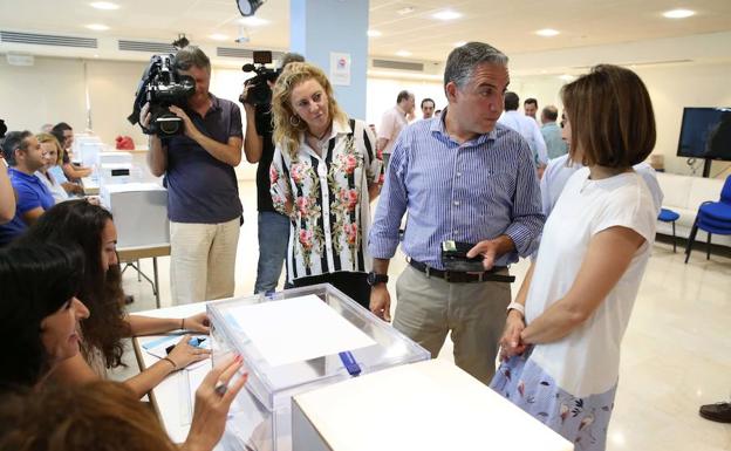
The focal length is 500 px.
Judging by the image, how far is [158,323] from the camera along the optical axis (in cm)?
159

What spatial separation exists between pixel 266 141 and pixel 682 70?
27.0 feet

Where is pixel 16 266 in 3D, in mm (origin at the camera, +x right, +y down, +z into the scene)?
(-606, 71, 867)

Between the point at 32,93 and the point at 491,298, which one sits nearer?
the point at 491,298

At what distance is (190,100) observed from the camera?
7.30 feet

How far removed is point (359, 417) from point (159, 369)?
0.82 m

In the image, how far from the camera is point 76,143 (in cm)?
711

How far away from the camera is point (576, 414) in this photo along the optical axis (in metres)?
1.18

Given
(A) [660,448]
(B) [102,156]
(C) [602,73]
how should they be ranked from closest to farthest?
(C) [602,73] → (A) [660,448] → (B) [102,156]

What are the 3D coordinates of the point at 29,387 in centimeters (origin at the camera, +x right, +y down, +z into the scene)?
(-54, 26, 80)

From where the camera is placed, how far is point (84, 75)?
962 cm

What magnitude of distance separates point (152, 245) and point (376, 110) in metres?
9.89

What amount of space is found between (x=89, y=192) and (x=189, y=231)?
3.00 metres

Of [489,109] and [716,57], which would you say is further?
[716,57]

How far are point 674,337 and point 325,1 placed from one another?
322 cm

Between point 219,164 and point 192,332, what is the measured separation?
0.93m

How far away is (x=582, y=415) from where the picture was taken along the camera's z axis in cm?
119

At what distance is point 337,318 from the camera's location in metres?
1.04

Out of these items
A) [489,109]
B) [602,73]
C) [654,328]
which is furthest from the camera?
[654,328]

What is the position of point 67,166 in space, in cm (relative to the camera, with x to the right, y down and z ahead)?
(-310, -61, 519)

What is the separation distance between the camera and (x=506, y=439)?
63 centimetres

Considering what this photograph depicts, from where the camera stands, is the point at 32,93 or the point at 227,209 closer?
the point at 227,209

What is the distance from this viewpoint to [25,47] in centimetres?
818
